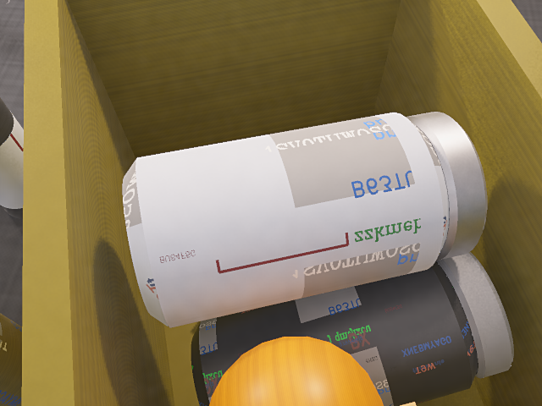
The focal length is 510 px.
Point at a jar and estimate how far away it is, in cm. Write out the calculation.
Position in the image: (300, 213)
Endpoints: (129, 247), (483, 177)
Span in pixels = sqrt((483 - 129)**2 + (247 - 177)**2) = 361 px
True span ~ 12.6 cm
Depth = focal length * true span / span in pixels = 510 * 12.6 / 361 = 17.8 cm
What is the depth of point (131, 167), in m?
0.18
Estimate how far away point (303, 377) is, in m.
0.15
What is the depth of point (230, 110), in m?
0.33
